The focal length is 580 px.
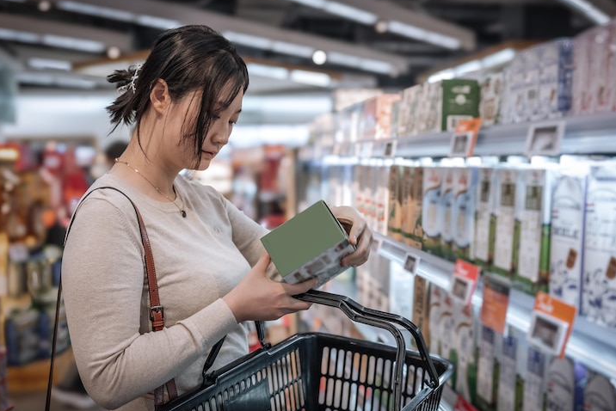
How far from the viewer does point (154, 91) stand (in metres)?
1.25

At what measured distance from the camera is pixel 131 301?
3.58 ft

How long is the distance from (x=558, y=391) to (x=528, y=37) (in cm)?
778

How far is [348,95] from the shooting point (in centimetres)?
444

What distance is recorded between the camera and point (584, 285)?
1.28 m

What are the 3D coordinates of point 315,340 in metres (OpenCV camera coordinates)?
(0.02, 0.34, 1.44)

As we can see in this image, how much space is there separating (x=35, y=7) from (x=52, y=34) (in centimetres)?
227

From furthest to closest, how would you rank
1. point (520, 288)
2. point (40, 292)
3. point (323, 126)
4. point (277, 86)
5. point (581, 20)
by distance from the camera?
point (277, 86)
point (581, 20)
point (40, 292)
point (323, 126)
point (520, 288)

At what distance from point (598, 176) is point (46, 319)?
4878 mm

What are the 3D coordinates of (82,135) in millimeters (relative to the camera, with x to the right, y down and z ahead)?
(-4792, -1489, 12372)

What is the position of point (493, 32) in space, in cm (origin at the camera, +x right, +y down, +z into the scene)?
(341, -319, 1050)

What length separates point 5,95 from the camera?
7772 millimetres

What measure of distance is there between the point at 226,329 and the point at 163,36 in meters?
0.65

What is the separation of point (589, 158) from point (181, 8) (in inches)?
219

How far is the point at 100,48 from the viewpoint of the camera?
23.1 ft

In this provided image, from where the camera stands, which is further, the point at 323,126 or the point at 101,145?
the point at 101,145

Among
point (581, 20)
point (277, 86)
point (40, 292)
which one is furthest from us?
point (277, 86)

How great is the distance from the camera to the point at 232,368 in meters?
1.25

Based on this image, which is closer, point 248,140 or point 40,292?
point 40,292

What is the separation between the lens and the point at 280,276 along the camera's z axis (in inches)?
43.7

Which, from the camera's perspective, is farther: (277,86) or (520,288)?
(277,86)

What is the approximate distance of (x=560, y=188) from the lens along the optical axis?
1.37 meters

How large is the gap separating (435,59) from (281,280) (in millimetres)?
11677
